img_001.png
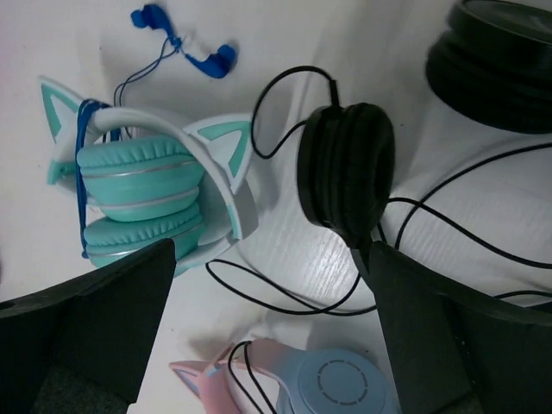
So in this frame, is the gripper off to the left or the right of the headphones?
right
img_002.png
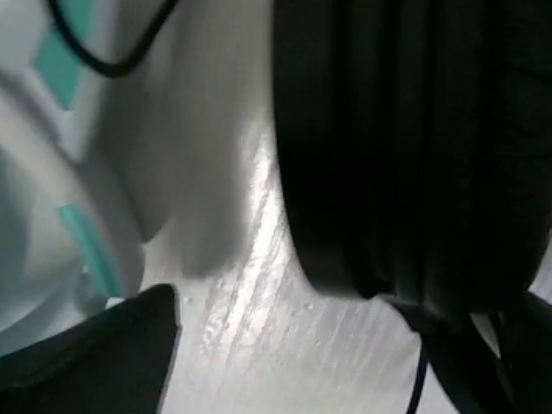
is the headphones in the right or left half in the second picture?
right
